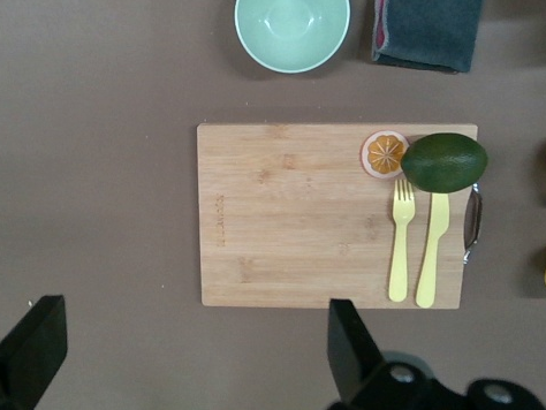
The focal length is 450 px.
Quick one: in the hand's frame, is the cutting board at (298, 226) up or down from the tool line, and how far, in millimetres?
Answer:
You'd move 83 millimetres down.
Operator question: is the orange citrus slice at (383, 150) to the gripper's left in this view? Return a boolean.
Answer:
False
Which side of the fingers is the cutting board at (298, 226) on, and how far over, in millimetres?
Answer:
Should be 99 millimetres to the right.
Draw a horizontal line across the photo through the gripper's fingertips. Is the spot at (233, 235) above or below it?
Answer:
The spot at (233, 235) appears above the gripper's fingertips in the photo.
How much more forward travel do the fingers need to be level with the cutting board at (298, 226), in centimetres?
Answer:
38.1 centimetres from the fingertips.
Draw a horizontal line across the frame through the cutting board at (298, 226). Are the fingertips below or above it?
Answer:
The fingertips appear below the cutting board at (298, 226) in the frame.
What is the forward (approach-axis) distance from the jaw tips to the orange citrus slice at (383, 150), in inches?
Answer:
Around 14.2 inches to go.
